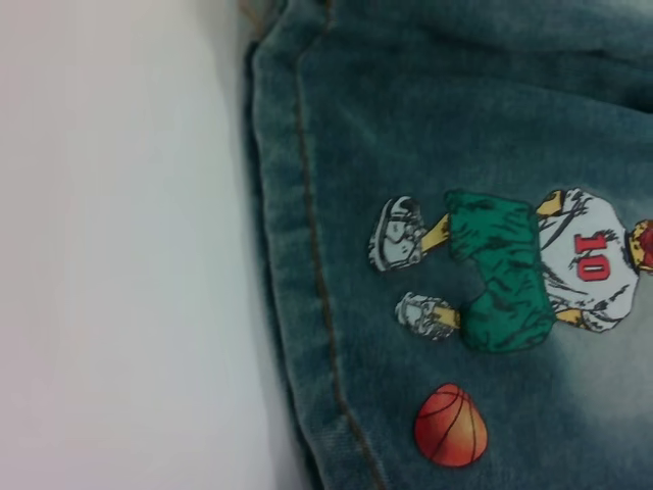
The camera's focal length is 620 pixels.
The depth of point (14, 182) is 6.1 in.
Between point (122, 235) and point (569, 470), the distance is 7.3 in.
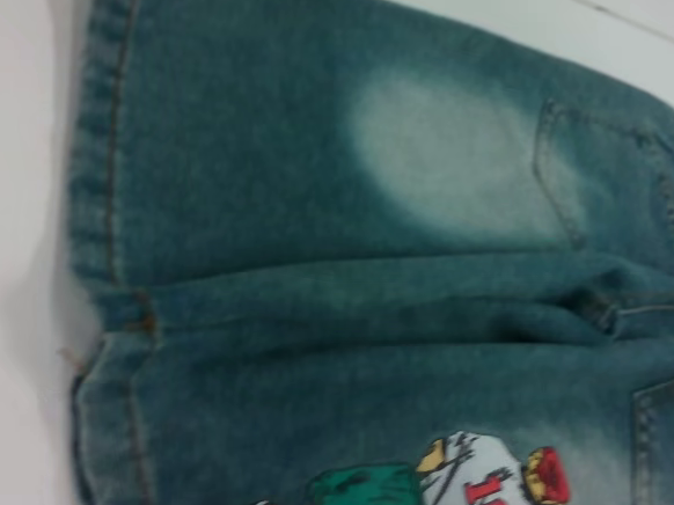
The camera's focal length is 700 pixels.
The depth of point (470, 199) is 13.9 in.
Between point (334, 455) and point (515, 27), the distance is 12.3 in.
